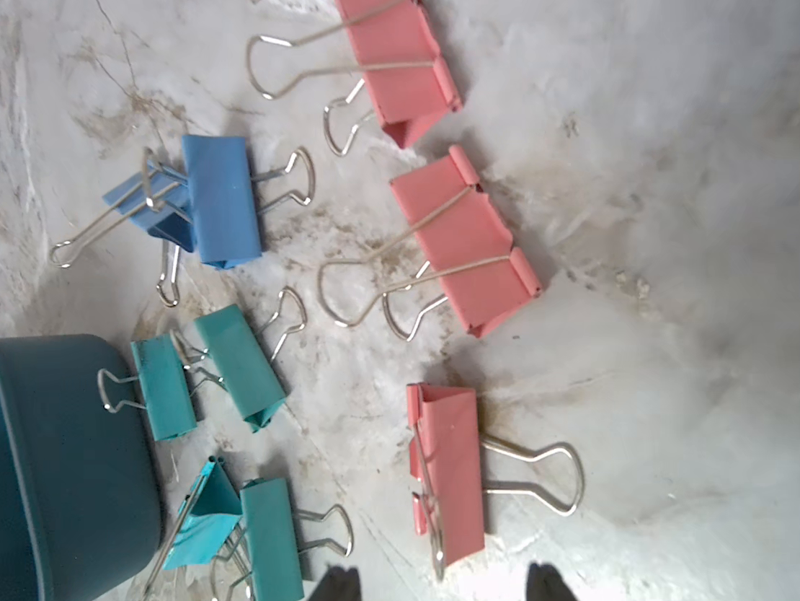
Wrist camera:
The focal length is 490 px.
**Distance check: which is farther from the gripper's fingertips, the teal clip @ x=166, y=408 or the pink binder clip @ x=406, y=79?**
the teal clip

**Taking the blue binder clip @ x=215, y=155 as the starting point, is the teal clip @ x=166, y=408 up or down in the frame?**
down

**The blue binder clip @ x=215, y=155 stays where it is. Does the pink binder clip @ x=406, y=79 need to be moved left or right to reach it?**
left

